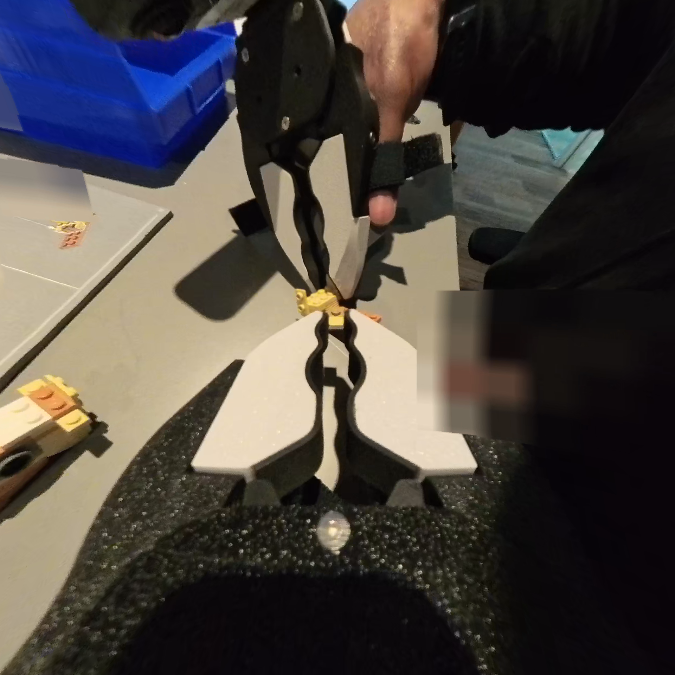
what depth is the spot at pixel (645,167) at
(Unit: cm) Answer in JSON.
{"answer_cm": 15.5}
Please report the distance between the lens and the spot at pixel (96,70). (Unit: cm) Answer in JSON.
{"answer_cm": 19.4}
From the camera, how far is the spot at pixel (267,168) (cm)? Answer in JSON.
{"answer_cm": 18.2}
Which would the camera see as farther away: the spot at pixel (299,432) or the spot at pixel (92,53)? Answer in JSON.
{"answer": "spot at pixel (92,53)"}
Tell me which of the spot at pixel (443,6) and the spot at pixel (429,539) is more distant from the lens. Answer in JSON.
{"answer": "spot at pixel (443,6)"}
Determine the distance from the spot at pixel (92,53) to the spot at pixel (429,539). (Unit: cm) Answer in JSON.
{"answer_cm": 31.5}
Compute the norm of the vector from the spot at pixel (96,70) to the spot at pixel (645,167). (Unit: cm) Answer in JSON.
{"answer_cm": 34.8}
